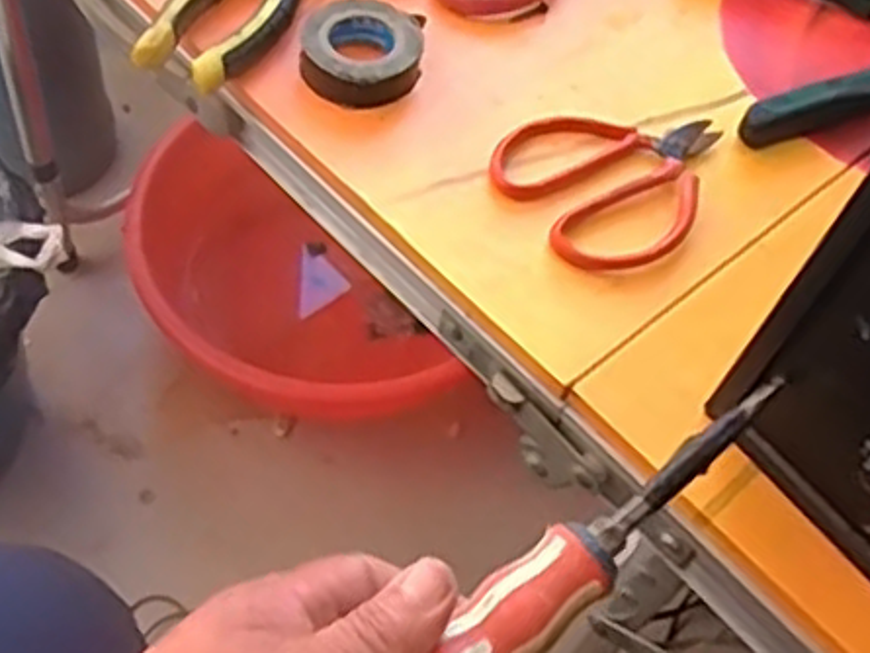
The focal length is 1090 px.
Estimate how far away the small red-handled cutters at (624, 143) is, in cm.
46.2
